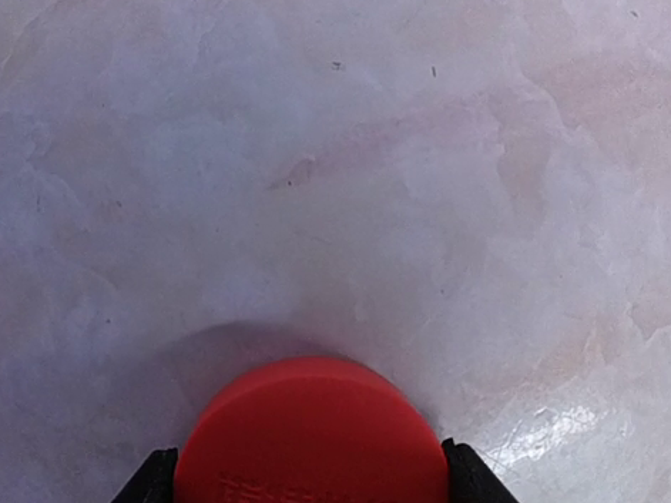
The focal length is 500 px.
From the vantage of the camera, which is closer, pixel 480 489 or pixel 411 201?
pixel 480 489

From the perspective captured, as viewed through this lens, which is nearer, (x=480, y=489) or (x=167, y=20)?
(x=480, y=489)

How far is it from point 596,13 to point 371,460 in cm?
12.3

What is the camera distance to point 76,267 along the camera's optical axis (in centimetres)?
9.8

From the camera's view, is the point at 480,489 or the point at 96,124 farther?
the point at 96,124

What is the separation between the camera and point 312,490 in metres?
0.081

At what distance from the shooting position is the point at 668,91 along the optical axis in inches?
4.53

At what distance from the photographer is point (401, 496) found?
82 mm

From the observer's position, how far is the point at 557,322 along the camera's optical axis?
0.108 metres

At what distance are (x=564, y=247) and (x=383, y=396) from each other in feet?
0.189

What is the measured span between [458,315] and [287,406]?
4.3 centimetres

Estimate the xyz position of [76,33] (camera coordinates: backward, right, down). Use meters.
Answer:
(-0.100, -0.061, -0.051)

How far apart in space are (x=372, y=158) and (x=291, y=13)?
39 millimetres

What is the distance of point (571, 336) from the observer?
108 mm

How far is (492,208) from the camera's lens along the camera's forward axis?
0.108 metres

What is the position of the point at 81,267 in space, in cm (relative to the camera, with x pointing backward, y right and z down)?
(-9.8, -5.4, 0.4)

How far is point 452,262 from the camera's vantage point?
0.348ft
